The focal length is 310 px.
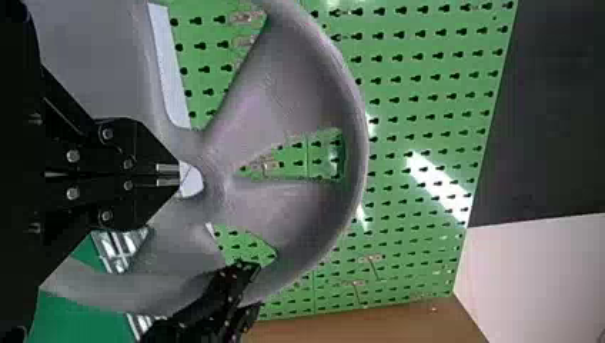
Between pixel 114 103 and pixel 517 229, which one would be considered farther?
pixel 517 229

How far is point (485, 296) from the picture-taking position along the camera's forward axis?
4.051 ft

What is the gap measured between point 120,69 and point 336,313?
1071 millimetres

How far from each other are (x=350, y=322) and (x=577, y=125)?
942 mm

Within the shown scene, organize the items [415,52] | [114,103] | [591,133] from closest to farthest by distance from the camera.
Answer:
[114,103] < [415,52] < [591,133]

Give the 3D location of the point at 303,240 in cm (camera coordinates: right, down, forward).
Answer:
(0.1, 6.3, 28.9)

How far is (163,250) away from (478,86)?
0.806m

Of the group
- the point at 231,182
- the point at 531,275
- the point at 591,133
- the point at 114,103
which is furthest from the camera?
the point at 531,275

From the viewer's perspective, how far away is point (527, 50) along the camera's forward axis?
809 mm

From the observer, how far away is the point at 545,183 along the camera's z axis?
1.011 m

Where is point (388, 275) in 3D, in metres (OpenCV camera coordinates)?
(0.288, 0.335, 1.015)

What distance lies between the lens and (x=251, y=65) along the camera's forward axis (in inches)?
8.13

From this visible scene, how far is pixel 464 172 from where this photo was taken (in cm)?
87.2

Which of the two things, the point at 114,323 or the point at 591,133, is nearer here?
the point at 114,323

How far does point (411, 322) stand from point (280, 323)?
1.463ft

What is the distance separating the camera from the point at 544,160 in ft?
3.184

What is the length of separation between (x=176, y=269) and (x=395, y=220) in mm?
753

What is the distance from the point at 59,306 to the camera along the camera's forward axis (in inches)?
22.38

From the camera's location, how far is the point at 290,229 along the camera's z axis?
287mm

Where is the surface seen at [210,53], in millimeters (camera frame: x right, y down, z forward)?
(-202, -265, 678)

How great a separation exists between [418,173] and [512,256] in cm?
64.2

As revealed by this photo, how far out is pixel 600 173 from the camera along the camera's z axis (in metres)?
1.010

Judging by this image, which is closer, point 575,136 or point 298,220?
point 298,220
